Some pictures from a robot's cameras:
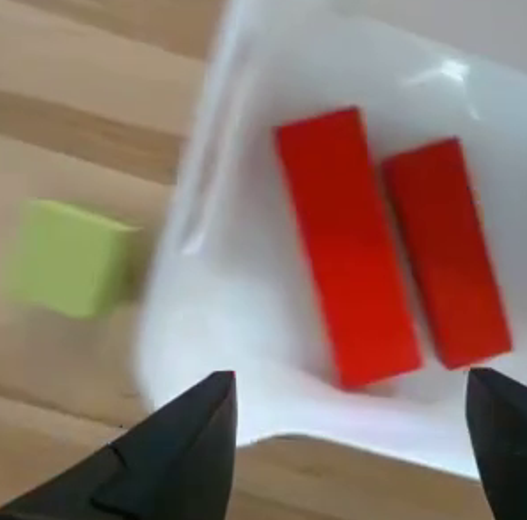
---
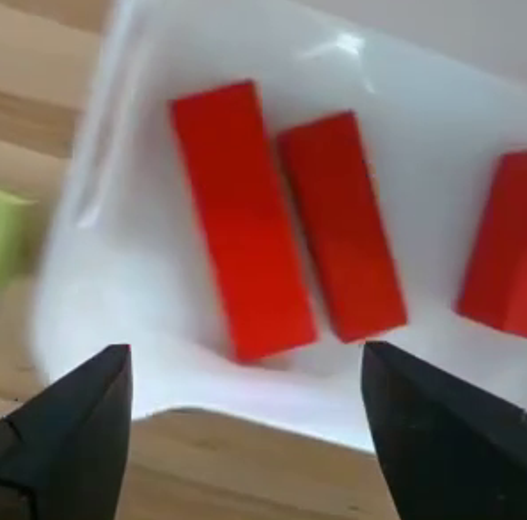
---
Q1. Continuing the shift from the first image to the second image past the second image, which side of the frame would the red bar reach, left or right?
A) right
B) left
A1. B

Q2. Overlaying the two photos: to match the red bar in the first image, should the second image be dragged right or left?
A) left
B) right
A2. B

